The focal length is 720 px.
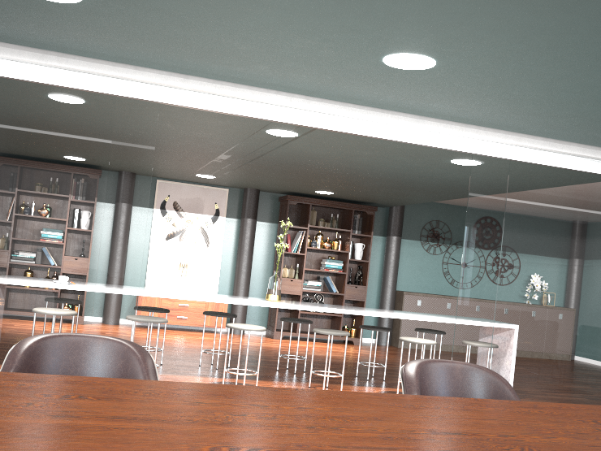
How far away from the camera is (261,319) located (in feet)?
33.7

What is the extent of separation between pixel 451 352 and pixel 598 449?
9297 millimetres

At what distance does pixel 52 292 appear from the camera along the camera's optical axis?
13.0 ft

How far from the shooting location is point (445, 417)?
1731mm

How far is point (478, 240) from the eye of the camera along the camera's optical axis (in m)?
4.72

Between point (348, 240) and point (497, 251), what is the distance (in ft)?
18.0

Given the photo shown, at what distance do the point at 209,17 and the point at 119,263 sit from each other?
5.29ft

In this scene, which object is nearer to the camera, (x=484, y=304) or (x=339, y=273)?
(x=484, y=304)

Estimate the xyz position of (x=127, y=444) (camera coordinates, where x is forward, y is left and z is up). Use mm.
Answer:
(1193, 289, -366)

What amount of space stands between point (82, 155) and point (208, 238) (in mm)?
6063

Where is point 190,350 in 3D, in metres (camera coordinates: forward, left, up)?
(7.72, 1.19, -1.35)

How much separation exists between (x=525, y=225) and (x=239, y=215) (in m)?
5.90

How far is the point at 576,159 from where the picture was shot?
16.1 feet

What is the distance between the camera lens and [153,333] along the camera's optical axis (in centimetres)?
896

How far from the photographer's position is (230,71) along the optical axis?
153 inches

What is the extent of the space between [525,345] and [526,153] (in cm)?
127

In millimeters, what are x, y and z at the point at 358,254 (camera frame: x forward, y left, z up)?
(10333, -833, -421)

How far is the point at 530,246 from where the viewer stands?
4.82m

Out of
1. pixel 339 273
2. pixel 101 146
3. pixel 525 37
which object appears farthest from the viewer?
pixel 339 273

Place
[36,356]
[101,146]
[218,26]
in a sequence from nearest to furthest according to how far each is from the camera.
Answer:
[36,356], [218,26], [101,146]

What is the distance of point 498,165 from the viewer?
477 centimetres

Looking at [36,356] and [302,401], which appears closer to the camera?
[302,401]

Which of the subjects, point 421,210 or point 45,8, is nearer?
point 45,8
